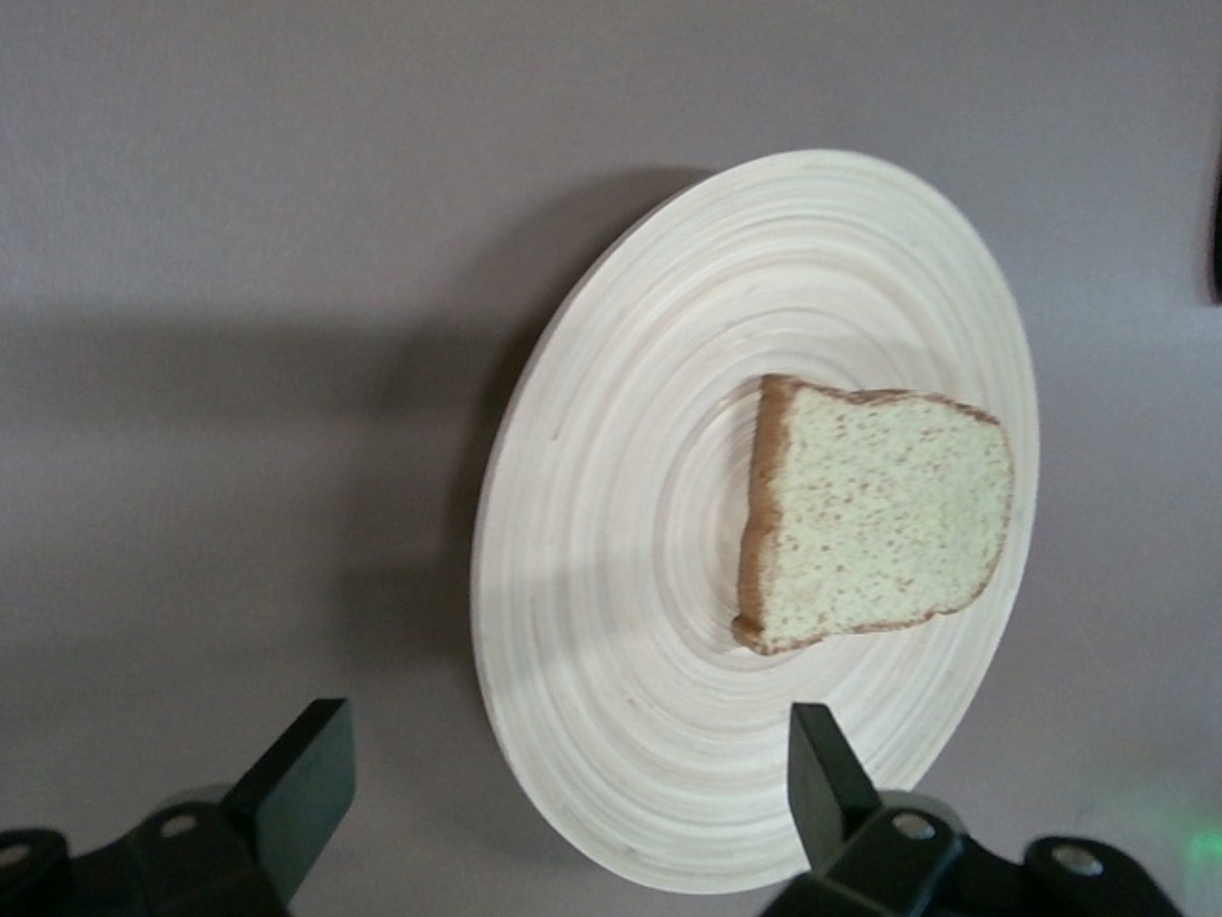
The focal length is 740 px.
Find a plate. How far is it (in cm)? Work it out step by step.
Pixel: (821, 266)
Edges: (635, 881), (876, 158)
Apparent size = sqrt((876 - 635)^2 + (881 - 158)^2) = 762 px
Physical size: about 30.0 cm
Depth = focal length * physical size / apparent size = 740 * 30.0 / 762 = 29.1 cm
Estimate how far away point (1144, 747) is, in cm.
62.4
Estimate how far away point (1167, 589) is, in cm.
60.2
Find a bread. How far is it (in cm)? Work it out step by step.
Pixel: (881, 488)
Edges: (863, 631), (892, 390)
Apparent size = sqrt((892 - 863)^2 + (631 - 390)^2) = 243 px
Physical size: about 11.1 cm
Depth = focal length * physical size / apparent size = 740 * 11.1 / 243 = 33.8 cm
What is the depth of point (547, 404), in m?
0.23
